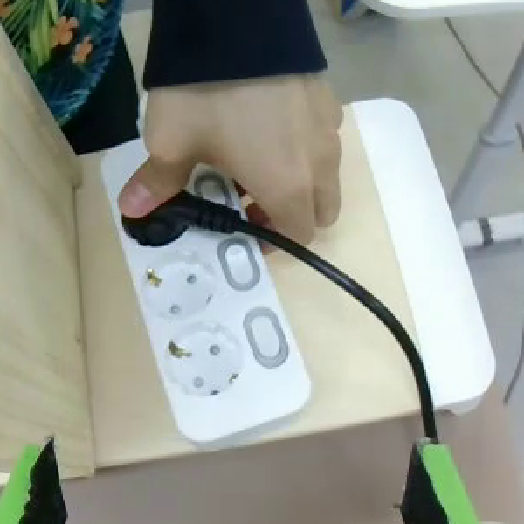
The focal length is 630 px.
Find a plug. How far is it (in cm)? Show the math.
Position in the image: (184, 212)
Edge pixels: (124, 227), (227, 208)
Size in pixels = √((227 - 124)² + (227 - 208)²) = 105 px
True size ≈ 5.5 cm
Distance = focal length × true size / size in pixels = 630 × 5.5 / 105 = 33.0 cm
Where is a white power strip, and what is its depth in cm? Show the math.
Position in the image: (231, 365)
Edge pixels: (140, 305), (264, 264)
Size in pixels = √((264 - 140)² + (305 - 264)²) = 131 px
True size ≈ 6.8 cm
Distance = focal length × true size / size in pixels = 630 × 6.8 / 131 = 32.7 cm
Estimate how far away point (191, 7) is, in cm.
27.2
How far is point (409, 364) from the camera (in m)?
0.326
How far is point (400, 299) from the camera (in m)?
0.347
